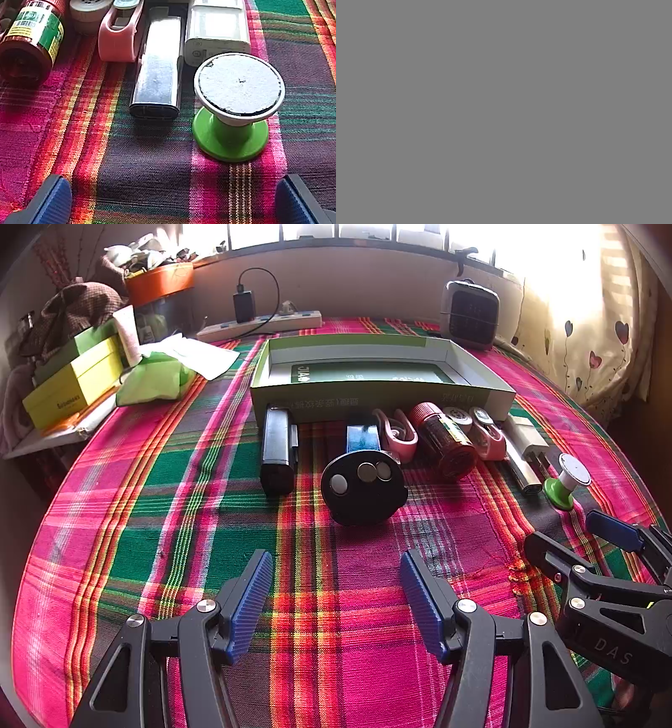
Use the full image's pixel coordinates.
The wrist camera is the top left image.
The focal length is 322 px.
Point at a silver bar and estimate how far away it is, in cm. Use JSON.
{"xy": [156, 70], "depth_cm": 15.2}
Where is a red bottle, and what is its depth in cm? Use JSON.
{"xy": [31, 38], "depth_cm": 14.1}
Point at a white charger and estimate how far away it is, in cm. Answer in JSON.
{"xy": [217, 25], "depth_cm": 16.0}
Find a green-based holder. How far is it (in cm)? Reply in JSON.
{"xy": [237, 106], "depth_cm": 11.0}
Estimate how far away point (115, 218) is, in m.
0.12
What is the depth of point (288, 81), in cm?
16.1
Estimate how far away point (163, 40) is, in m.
0.17
